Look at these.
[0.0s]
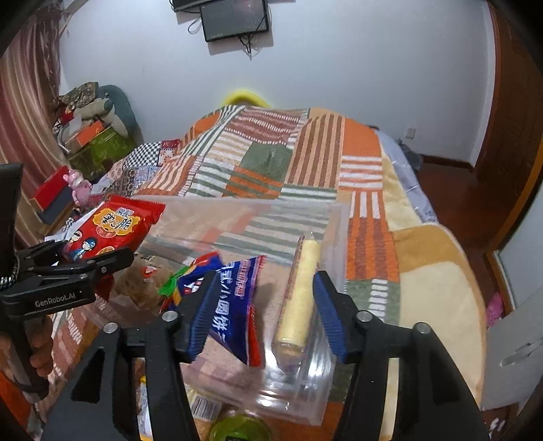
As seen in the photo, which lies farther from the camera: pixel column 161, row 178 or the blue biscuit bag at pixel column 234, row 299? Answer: Pixel column 161, row 178.
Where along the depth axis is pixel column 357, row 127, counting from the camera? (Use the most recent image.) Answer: Around 19.2 inches.
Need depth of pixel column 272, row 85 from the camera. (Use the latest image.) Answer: Around 44.7 inches.
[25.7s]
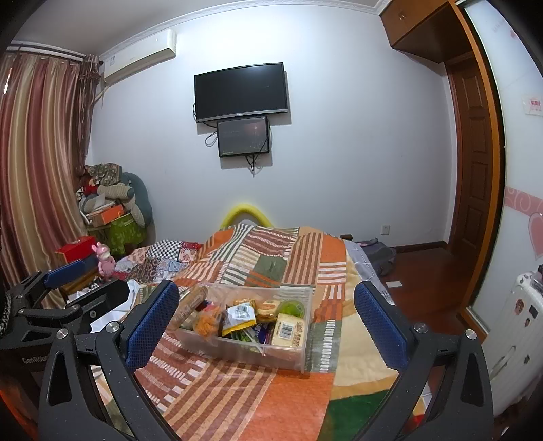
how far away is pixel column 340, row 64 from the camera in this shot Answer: Around 49.7 inches.
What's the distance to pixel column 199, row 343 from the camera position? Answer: Around 12.5 inches.
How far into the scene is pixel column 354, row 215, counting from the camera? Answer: Around 65.5 inches.
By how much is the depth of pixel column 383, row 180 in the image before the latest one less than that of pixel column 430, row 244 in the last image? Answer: 50.9 inches.
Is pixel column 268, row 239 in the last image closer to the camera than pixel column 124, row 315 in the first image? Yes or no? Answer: No.
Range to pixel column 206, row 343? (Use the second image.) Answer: Around 12.3 inches.
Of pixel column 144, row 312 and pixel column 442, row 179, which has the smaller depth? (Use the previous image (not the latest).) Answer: Pixel column 144, row 312.
